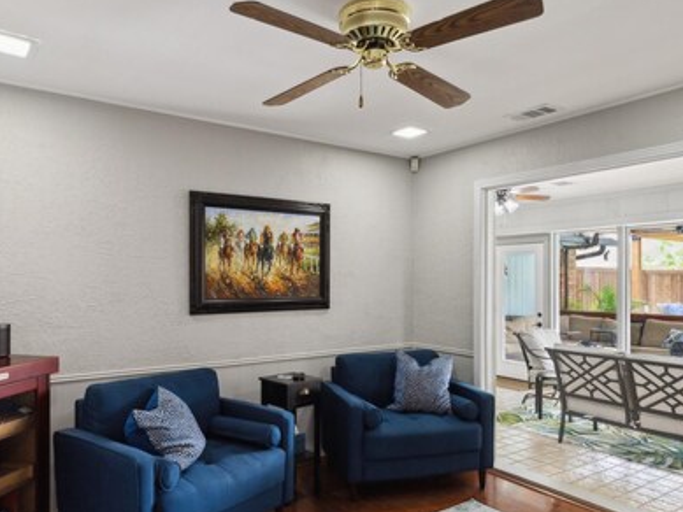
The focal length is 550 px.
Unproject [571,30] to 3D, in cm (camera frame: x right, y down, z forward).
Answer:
(99, -97, 245)

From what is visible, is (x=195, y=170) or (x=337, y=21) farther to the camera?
(x=195, y=170)

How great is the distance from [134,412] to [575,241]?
633 cm

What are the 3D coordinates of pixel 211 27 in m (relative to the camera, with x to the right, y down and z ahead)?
(-0.56, -0.97, 2.36)

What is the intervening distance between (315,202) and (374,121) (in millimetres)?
803

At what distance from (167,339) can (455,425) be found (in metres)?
1.97

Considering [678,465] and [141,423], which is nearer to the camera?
[141,423]

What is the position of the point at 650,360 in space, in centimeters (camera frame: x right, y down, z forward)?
(225, 77, 406)

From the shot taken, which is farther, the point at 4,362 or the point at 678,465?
the point at 678,465

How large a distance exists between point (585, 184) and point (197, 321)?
4.76m

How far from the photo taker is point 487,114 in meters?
3.65

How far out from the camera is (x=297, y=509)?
3.33m

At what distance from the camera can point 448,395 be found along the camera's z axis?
3844 mm

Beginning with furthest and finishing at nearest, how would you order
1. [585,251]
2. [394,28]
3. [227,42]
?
[585,251] → [227,42] → [394,28]

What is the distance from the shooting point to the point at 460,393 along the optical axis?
391 centimetres

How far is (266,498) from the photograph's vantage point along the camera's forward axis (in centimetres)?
290

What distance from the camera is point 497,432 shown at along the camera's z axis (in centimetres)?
510

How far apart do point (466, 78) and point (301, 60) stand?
35.8 inches

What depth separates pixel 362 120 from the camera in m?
3.73

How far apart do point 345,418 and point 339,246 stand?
1.44 m

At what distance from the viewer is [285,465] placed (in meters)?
3.03

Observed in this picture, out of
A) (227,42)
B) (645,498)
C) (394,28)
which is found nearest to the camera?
(394,28)

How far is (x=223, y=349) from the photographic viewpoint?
146 inches
